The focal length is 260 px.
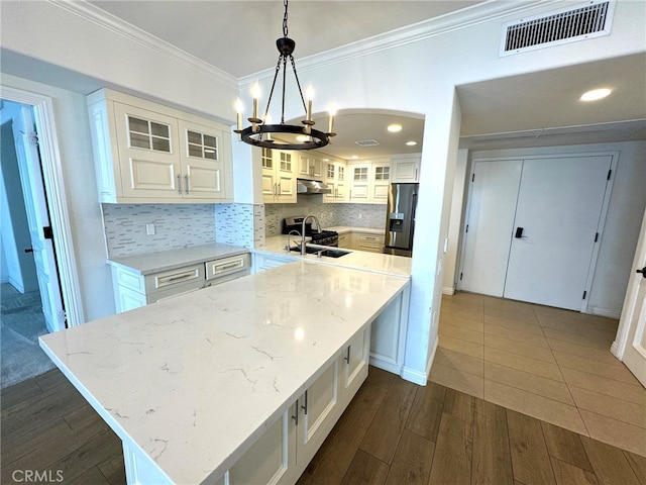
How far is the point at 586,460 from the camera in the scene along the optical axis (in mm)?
1550

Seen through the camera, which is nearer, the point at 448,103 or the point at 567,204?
the point at 448,103

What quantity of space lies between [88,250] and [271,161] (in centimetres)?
212

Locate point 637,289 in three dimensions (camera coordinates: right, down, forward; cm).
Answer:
(286, 43, 235)

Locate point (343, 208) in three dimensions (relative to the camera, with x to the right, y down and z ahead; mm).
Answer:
(482, -788, 6031)

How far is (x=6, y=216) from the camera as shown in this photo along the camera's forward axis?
3648mm

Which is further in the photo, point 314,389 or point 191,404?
point 314,389

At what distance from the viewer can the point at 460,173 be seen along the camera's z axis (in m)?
3.86

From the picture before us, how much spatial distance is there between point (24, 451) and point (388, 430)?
2171mm

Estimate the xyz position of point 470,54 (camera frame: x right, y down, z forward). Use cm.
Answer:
(95, -121, 166)

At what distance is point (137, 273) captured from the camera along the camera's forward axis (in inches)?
82.6

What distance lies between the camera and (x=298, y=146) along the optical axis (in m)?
1.52

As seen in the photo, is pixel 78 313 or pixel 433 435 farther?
pixel 78 313

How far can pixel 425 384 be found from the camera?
7.07ft

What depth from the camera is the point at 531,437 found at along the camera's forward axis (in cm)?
170

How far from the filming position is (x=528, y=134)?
2.96 meters

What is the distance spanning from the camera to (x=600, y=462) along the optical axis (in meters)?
1.54

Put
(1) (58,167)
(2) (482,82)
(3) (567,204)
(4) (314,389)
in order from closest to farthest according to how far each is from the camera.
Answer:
(4) (314,389), (2) (482,82), (1) (58,167), (3) (567,204)

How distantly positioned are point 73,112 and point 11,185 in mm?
2696

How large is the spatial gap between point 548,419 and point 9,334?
4.84 metres

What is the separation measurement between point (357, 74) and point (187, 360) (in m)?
2.21

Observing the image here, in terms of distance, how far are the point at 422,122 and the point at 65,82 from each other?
10.1ft

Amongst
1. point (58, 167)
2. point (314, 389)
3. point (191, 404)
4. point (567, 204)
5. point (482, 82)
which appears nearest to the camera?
point (191, 404)
